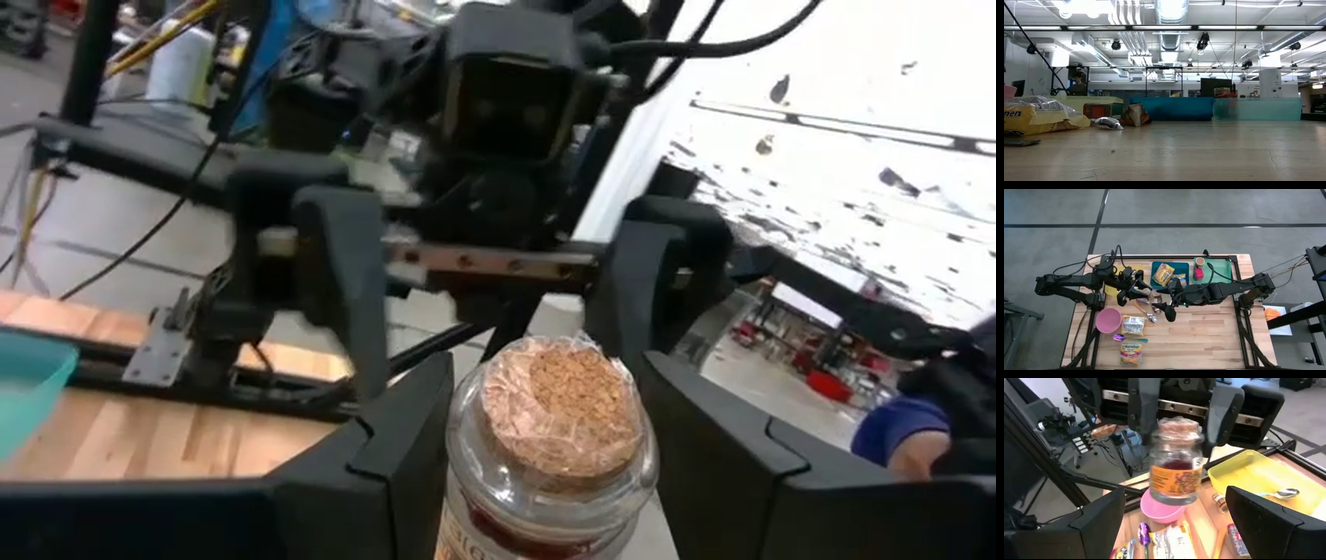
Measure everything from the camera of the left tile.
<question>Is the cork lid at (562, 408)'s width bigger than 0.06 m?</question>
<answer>no</answer>
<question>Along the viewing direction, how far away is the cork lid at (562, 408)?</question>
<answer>3.3 in</answer>
